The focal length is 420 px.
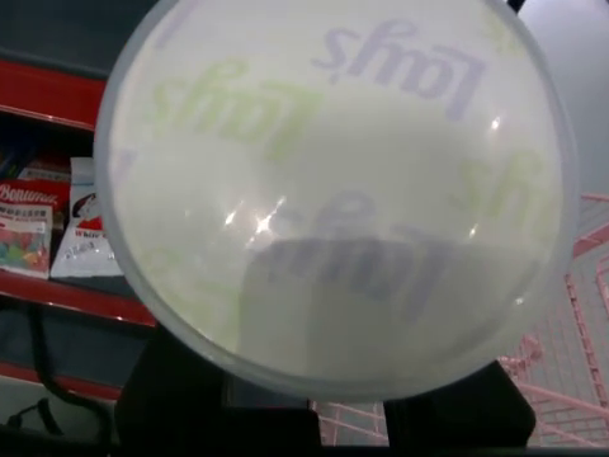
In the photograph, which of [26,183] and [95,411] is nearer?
[26,183]

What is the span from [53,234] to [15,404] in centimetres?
53.6

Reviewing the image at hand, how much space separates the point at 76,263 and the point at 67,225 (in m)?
0.091

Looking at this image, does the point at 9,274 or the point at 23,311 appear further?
the point at 23,311

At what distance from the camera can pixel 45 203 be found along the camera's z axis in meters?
0.657

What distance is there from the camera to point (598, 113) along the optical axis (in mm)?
2426

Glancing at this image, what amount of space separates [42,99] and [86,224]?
0.386 metres

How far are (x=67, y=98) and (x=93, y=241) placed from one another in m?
0.393

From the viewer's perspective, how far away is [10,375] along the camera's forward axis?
912 millimetres

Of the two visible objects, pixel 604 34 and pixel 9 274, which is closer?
pixel 9 274

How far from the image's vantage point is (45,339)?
0.950m

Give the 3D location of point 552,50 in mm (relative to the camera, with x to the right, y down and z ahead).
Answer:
(1494, -1085, 2667)

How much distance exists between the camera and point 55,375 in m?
0.920

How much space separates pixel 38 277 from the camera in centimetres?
63.1

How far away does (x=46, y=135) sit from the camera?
0.762m

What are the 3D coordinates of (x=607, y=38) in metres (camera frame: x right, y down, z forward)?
(1.935, -1.225, 2.868)

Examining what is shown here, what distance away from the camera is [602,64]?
2.719 meters
